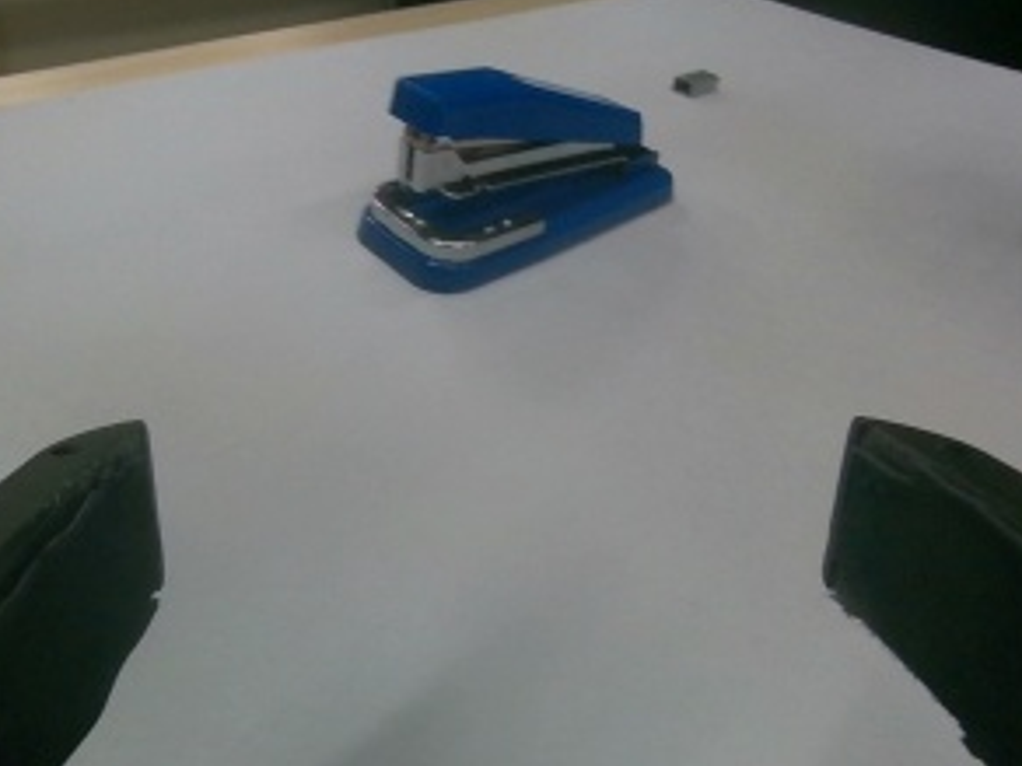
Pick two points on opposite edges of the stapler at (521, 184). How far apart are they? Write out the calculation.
Real size ≈ 6.6 cm
Edge pixels: (499, 275), (546, 85)
Apparent size = √((546 - 499)² + (275 - 85)²) = 196 px
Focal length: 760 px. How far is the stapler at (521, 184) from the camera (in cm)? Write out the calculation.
Distance = focal length · real size / apparent size = 760 · 6.6 / 196 = 25.6 cm
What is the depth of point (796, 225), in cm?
31.5
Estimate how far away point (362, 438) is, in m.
0.210
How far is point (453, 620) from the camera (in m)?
0.171
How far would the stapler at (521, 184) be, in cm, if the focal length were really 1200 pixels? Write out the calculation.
Distance = focal length · real size / apparent size = 1200 · 6.6 / 196 = 40.4 cm
